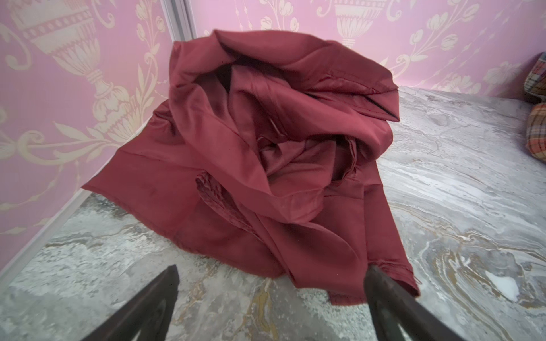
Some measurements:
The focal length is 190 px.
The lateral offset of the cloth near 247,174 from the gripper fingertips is 12 mm left.
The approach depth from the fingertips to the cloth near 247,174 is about 35 mm.
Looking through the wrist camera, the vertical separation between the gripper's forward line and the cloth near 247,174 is 35 mm up.
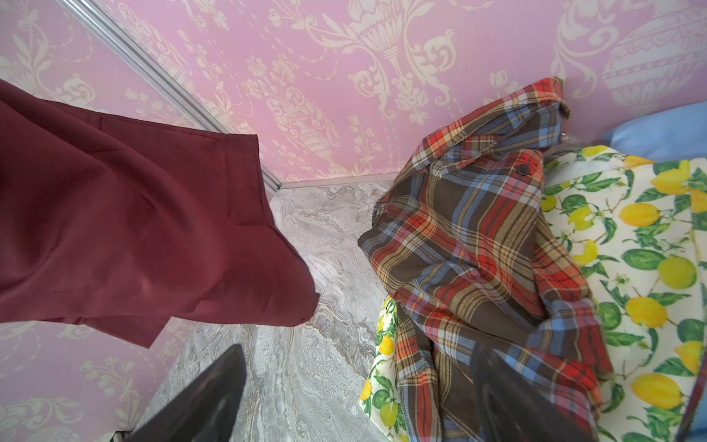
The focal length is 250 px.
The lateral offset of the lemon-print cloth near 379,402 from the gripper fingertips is 30 mm right.
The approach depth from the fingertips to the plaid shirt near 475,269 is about 152 mm.
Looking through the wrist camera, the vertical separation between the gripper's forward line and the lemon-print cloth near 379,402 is 227 mm down.
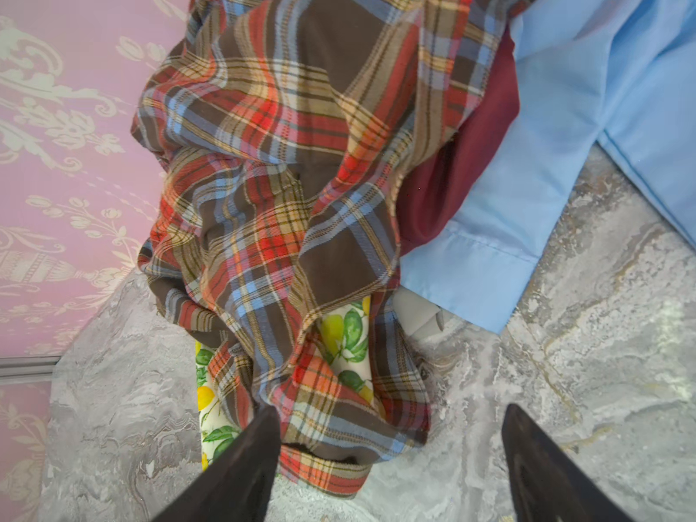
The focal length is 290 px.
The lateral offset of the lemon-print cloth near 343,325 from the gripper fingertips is 27 mm left.
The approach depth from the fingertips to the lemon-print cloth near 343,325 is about 93 mm.
